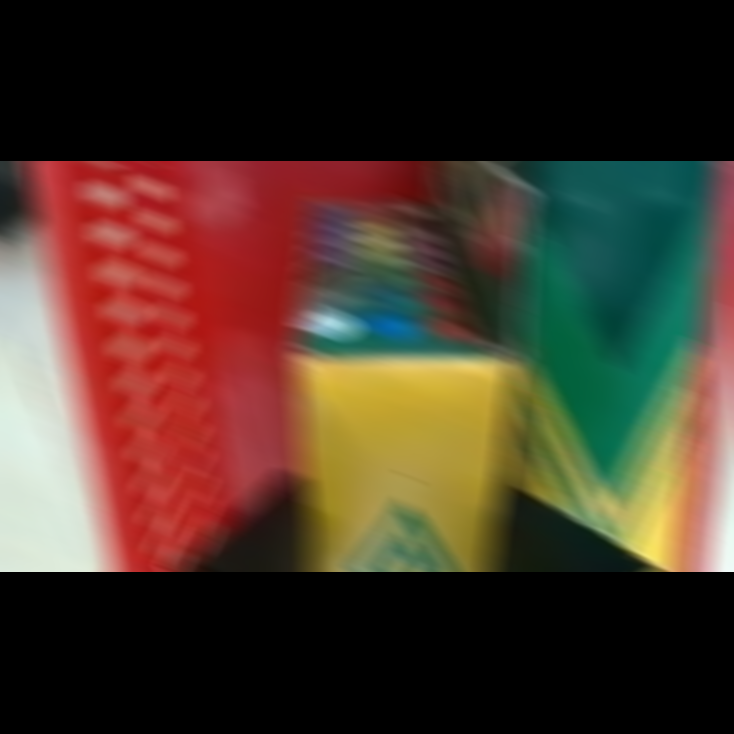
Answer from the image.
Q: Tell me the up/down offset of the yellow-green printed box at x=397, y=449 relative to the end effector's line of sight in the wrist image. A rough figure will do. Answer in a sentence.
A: Nudge it 19 mm up.
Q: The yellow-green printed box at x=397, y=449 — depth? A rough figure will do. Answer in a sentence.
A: It's roughly 84 mm from the lens.
